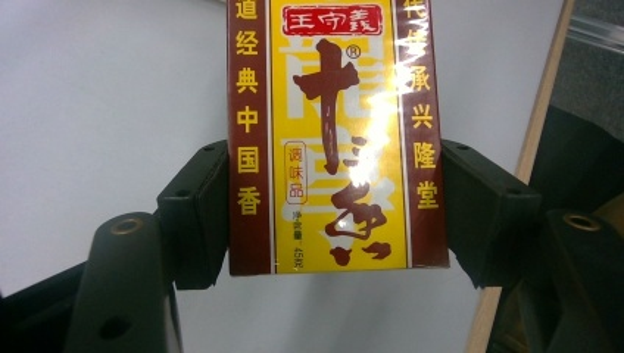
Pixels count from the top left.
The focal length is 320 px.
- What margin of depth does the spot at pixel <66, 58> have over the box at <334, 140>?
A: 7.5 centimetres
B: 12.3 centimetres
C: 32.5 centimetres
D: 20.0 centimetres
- B
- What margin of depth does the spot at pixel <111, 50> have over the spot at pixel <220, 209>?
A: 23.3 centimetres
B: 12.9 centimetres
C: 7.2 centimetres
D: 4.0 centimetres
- B
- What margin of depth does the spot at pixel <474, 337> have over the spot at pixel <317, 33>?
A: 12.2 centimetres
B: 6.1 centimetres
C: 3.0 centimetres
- B
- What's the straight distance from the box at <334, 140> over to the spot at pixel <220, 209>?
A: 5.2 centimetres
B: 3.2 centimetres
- B
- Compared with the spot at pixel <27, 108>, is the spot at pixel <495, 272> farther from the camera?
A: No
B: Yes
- A
